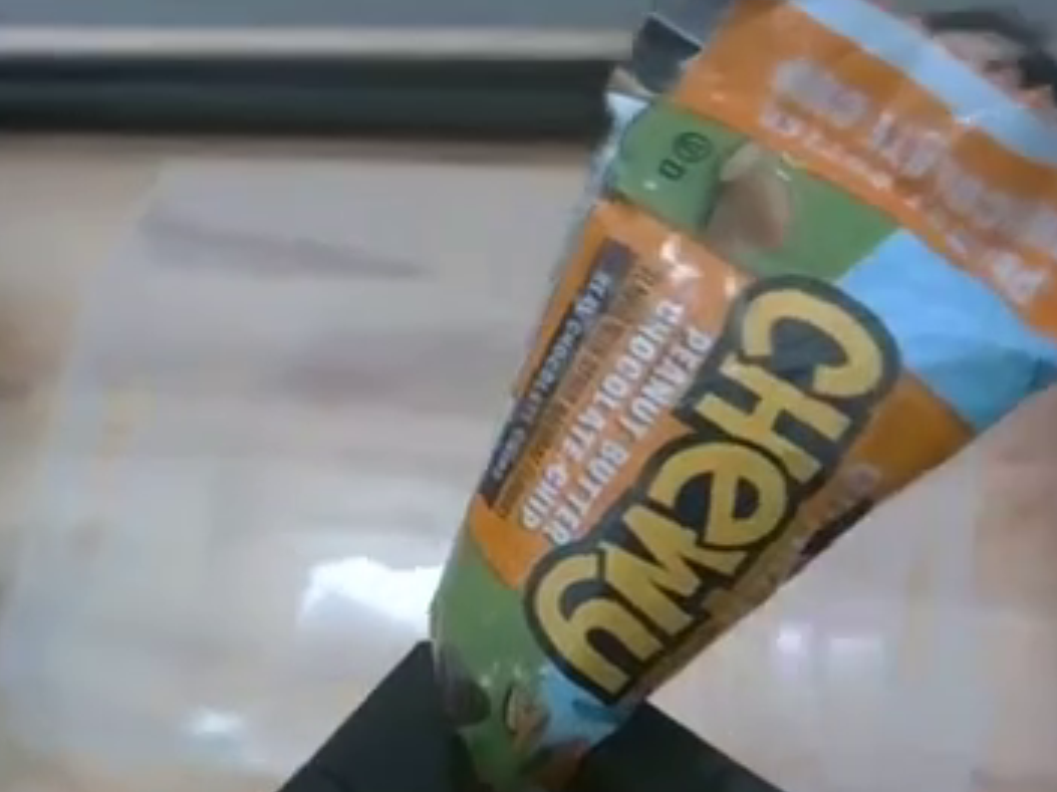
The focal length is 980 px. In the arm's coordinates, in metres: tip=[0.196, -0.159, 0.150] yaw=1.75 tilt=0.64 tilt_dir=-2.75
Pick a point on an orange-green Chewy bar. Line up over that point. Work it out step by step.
Orange-green Chewy bar: pixel (754, 417)
Spot straight below the gripper: (490, 677)
Offset right in the picture: about 0.022 m
Offset up in the picture: about 0.013 m
Picture right, in the arm's axes = (cos(yaw), sin(yaw)) = (cos(1.75), sin(1.75)) = (-0.178, 0.984)
Picture up, in the arm's axes = (-sin(yaw), cos(yaw)) = (-0.984, -0.178)
Move = offset right * picture right + offset up * picture up = 0.022 * (-0.178, 0.984) + 0.013 * (-0.984, -0.178) = (-0.017, 0.019) m
Goal = tip + move = (0.196, -0.159) + (-0.017, 0.019) = (0.179, -0.140) m
Distance to move = sqrt((-0.017)^2 + 0.019^2) = 0.025 m
Lined up before the move (within 0.02 m)? 0.025 >= 0.02, so no
